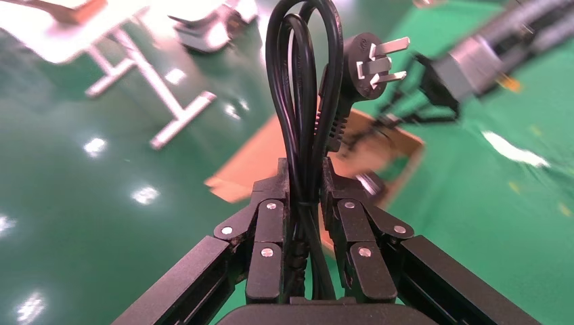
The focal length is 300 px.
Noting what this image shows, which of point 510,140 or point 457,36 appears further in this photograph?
point 457,36

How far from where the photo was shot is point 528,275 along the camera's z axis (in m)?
0.404

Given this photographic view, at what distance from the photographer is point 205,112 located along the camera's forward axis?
2.424 ft

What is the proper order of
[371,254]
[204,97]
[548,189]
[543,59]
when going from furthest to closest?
[204,97] → [543,59] → [548,189] → [371,254]

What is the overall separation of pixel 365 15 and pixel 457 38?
0.243 metres

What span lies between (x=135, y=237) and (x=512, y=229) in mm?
654

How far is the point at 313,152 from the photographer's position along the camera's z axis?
14.5 cm

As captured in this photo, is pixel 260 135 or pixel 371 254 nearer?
pixel 371 254

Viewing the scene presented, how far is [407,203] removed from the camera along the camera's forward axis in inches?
19.40

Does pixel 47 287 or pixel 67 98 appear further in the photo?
pixel 67 98

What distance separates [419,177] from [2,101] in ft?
4.161

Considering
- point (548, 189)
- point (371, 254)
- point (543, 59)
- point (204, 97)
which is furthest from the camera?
point (204, 97)

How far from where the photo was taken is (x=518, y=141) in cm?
50.4

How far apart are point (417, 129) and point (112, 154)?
0.702 meters

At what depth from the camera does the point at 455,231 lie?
0.453 metres

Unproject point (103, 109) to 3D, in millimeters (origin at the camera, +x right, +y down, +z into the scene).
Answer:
(-522, -161, 827)

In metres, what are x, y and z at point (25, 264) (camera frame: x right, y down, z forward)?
(-0.540, 0.202, 0.601)

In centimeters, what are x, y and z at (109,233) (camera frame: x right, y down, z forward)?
(-36.5, 13.7, 59.7)

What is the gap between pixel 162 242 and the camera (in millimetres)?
560

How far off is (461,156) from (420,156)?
0.286 feet

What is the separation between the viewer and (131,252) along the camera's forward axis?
1.844 ft

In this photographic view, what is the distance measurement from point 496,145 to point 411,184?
0.164m

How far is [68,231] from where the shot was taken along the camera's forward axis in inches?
24.52
